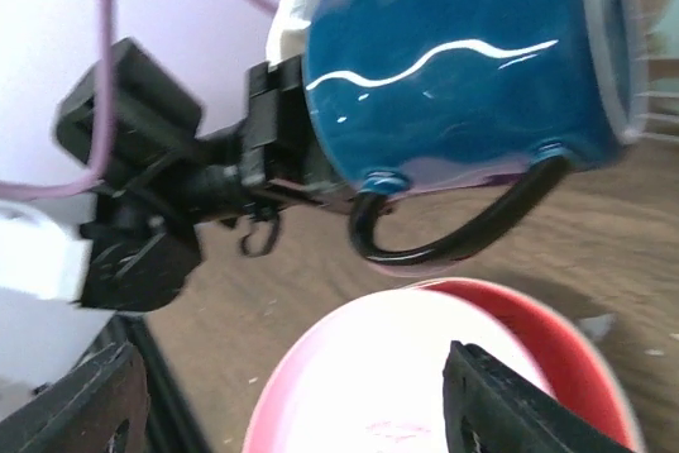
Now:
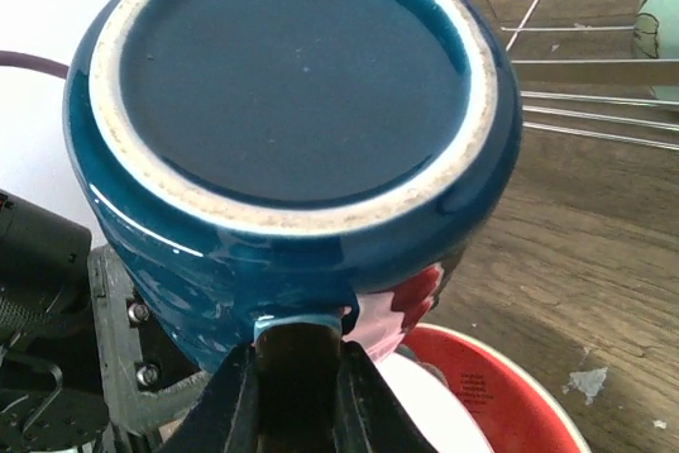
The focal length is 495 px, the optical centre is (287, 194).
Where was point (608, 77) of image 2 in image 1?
hidden
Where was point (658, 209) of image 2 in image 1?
[654, 192]
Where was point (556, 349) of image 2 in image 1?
[570, 302]
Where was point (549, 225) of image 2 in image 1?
[563, 206]
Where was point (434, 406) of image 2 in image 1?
[476, 331]
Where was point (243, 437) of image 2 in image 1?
on the gripper
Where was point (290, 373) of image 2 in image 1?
on the gripper
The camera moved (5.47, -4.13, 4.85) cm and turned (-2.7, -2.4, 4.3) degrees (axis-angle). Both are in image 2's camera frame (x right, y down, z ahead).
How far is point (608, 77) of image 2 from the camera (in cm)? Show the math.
Match in image 1: hidden, so can't triangulate
Depth by eye ≈ 29.0 cm
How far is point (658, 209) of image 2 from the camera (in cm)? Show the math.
Match in image 1: (654, 192)
Lens distortion: small
Corrected for the turn = (654, 192) rotated by (2.7, 2.4, -4.3) degrees = (686, 139)
Disparity in y = 139 − 209 = -70 px
Pixels from centre = 139 − 194 = -55 px
Depth = (focal length × move down − pixels from centre × move ahead) ÷ disparity = (495 × (-4.13) − (-55) × 4.85) ÷ (-70) = (-2044.35 − (-266.75)) ÷ (-70) = -1777.6 ÷ (-70) = 25.4 cm
